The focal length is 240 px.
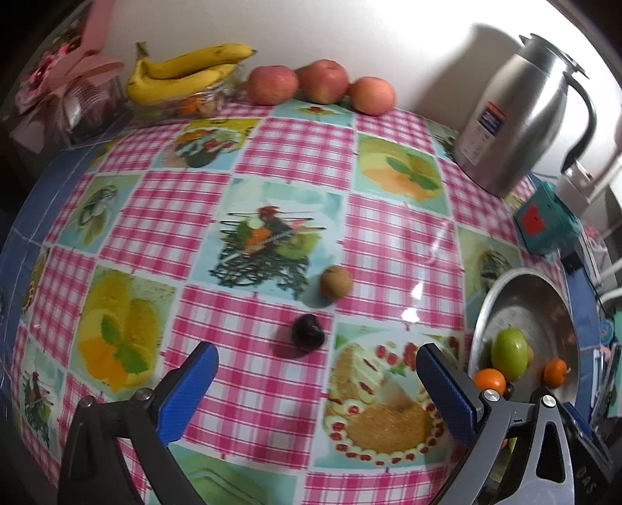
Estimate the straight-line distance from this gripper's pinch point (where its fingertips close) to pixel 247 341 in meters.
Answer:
0.06

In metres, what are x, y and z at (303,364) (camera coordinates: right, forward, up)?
(-0.008, 0.159, -0.063)

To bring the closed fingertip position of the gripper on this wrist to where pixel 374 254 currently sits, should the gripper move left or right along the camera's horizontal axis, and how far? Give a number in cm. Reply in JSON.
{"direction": "right", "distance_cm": 5.1}

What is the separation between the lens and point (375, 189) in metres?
0.23

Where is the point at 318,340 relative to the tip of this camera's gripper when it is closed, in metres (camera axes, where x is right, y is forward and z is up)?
(0.002, 0.019, -0.008)

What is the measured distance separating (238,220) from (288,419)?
167 mm

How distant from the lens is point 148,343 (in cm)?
14.9

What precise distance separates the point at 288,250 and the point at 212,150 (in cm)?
16.4

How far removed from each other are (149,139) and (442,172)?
410 millimetres

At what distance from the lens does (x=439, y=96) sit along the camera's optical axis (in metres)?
0.29

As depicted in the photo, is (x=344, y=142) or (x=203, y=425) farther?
(x=344, y=142)

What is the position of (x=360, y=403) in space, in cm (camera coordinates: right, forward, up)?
(3.3, 15.1, -9.2)

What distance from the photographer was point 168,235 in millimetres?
188

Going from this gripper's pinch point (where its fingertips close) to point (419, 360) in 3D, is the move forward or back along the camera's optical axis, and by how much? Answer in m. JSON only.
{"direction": "back", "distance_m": 0.029}

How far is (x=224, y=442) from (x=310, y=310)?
0.388ft

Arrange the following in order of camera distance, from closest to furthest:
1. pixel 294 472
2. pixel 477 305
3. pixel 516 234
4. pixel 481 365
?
1. pixel 294 472
2. pixel 481 365
3. pixel 477 305
4. pixel 516 234

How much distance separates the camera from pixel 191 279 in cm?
17.4

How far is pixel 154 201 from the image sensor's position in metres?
0.20

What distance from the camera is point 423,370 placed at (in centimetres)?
9.7

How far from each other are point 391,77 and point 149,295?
1.462ft

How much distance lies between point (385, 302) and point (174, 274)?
17.4 centimetres

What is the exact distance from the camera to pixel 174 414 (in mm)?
62

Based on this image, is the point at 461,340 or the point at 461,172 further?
the point at 461,172

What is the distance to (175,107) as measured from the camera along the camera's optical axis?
0.796ft

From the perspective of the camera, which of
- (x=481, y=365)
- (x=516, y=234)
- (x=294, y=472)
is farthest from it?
(x=516, y=234)

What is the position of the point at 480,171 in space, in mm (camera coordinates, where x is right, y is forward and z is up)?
(229, 251, 142)

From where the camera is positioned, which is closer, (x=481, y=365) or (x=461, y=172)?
(x=481, y=365)
